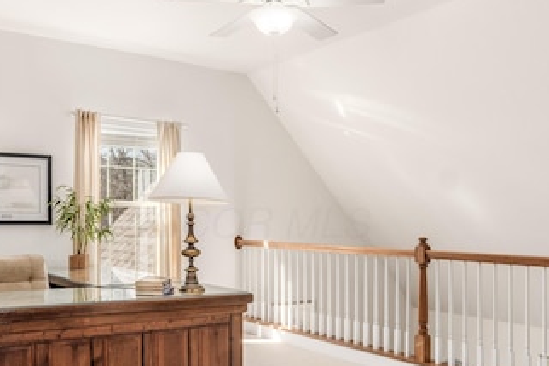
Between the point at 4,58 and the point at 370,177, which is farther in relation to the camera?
the point at 370,177

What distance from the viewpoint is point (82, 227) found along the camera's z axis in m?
5.31

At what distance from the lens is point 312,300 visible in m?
5.59

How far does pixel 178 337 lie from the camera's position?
3244 millimetres

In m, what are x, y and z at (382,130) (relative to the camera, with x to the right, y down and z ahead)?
(1.10, -0.53, 6.04)

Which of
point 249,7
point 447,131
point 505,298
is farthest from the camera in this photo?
point 505,298

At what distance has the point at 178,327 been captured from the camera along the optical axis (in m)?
3.24

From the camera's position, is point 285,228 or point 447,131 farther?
point 285,228

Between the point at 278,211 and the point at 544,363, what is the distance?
3.83m

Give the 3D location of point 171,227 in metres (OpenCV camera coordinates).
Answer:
(-1.08, 0.47, 6.03)

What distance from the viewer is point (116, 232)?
594cm

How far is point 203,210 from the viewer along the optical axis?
643 centimetres

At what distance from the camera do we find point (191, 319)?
3299mm

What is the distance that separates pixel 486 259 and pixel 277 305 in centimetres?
264

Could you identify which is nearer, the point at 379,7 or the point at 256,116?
the point at 379,7

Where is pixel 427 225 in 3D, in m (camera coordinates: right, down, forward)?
(1.72, 0.49, 6.64)

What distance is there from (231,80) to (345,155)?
5.12ft

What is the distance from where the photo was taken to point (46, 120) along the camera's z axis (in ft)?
17.8

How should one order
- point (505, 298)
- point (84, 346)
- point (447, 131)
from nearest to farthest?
point (84, 346), point (447, 131), point (505, 298)

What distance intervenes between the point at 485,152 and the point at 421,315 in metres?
1.77

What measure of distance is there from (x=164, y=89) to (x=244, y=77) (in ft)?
3.57

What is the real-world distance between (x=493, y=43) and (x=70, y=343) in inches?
145

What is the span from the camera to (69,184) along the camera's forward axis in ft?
18.0
